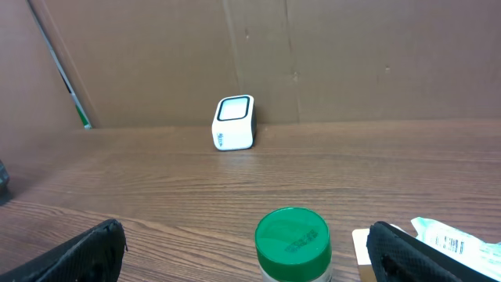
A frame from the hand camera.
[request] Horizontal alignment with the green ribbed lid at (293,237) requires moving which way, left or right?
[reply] Right
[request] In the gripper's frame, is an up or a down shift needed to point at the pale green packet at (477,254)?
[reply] Down
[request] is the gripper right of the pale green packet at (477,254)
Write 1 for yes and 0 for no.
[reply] 0
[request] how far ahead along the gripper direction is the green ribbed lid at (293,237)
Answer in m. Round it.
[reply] Around 0.09 m
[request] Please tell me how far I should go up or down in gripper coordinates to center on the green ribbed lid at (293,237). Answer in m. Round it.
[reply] Down by 0.10 m
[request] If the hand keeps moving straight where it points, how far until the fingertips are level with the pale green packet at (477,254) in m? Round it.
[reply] Around 0.08 m
